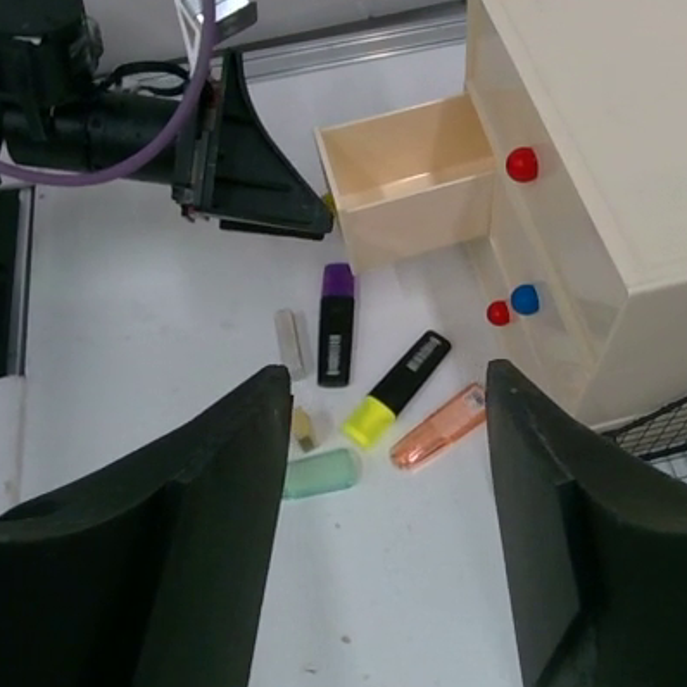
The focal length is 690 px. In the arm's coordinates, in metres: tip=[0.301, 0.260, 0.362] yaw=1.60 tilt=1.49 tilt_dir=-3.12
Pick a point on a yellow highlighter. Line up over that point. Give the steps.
Yellow highlighter: pixel (403, 380)
Spot straight below the gripper: (399, 631)
Offset right in the picture ≈ 0.002 m
Offset up in the picture ≈ 0.166 m
Picture right, in the arm's axes = (cos(yaw), sin(yaw)) = (cos(1.60), sin(1.60)) = (-0.029, 1.000)
Picture up, in the arm's axes = (-sin(yaw), cos(yaw)) = (-1.000, -0.029)
Move = offset right × picture right + offset up × picture up = 0.002 × (-0.029, 1.000) + 0.166 × (-1.000, -0.029) = (-0.166, -0.003) m
Goal = tip + move = (0.301, 0.260) + (-0.166, -0.003) = (0.135, 0.257) m
Length of the move = √((-0.166)² + (-0.003)²) = 0.166 m
Lined up before moving (within 0.02 m)? 0.166 ≥ 0.02, so no
